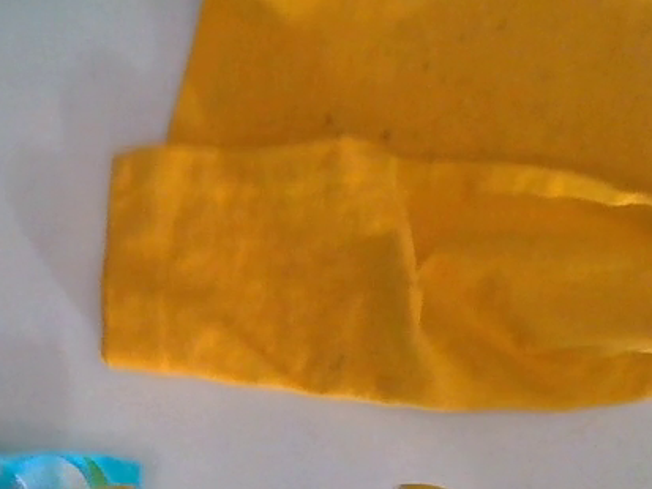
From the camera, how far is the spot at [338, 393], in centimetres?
About 21.0 cm from the camera.
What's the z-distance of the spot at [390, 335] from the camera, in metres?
It's 0.215 m away.
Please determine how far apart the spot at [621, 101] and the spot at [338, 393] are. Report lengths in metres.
Close to 0.143 m.
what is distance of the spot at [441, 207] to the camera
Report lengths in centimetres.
22.4 cm or so.
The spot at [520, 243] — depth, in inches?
Looks like 8.8 in.
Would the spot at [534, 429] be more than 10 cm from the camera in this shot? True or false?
true
